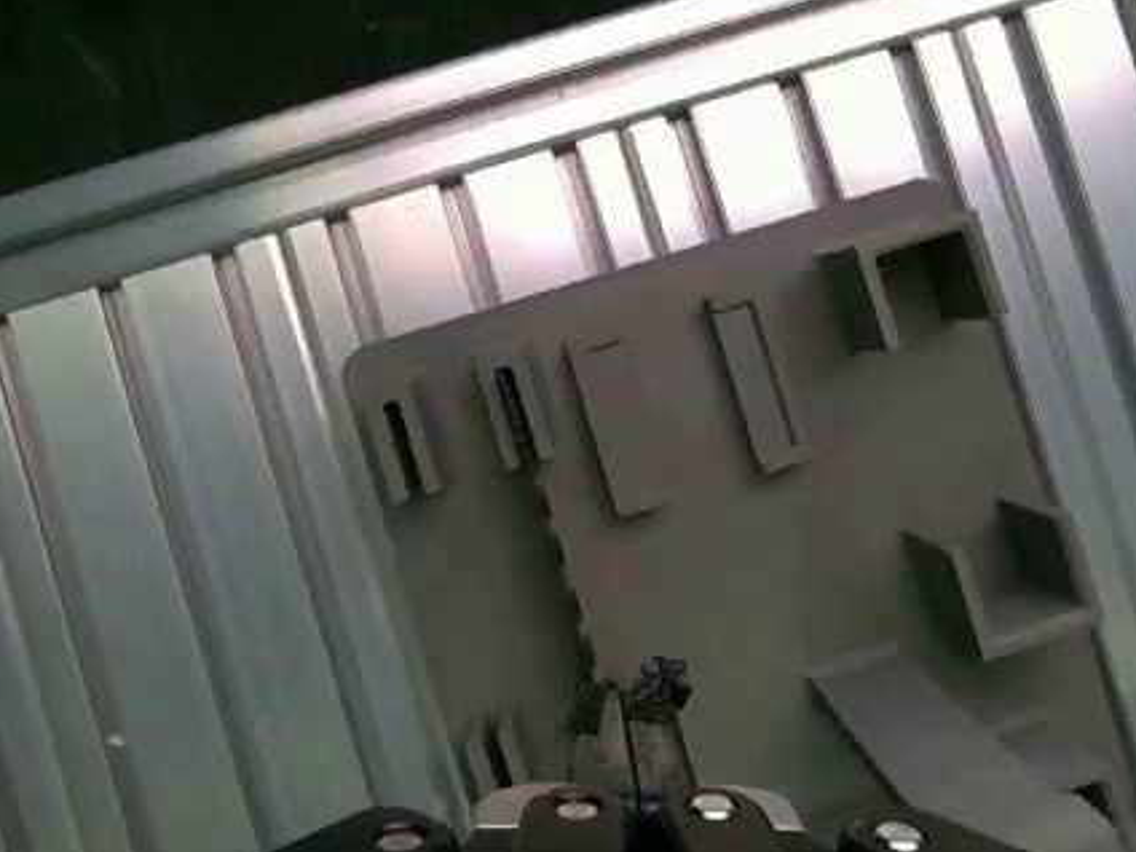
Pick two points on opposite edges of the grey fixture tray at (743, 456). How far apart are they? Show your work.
Actual size ≈ 20.0 cm
Edges: (446, 708), (1064, 521)
Size in the image = √((1064 − 446)² + (708 − 521)²) = 646 px
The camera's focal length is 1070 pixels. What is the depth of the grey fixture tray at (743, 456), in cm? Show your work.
Distance = focal length × actual size ÷ size in the image = 1070 × 20.0 ÷ 646 = 33.1 cm
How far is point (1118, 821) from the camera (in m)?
0.305
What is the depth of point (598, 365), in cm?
33.7
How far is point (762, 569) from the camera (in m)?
0.344
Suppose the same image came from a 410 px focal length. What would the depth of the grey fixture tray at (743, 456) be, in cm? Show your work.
Distance = focal length × actual size ÷ size in the image = 410 × 20.0 ÷ 646 = 12.7 cm
